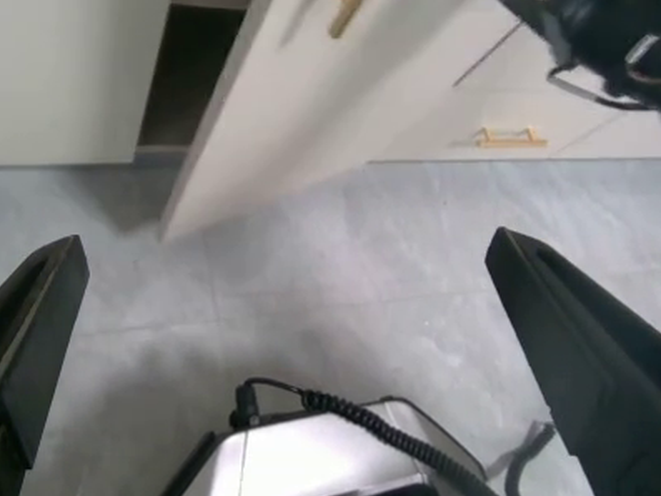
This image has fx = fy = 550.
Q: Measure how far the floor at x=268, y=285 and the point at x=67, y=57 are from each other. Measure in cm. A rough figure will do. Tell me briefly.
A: Roughly 48 cm in a straight line.
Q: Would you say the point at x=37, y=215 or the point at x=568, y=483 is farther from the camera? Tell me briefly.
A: Farther: the point at x=568, y=483
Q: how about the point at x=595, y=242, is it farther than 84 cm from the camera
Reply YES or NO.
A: YES
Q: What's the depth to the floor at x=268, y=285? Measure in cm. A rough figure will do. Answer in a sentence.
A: The depth is 88 cm.
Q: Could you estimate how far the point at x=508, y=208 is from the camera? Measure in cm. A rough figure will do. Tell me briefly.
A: Around 118 cm.
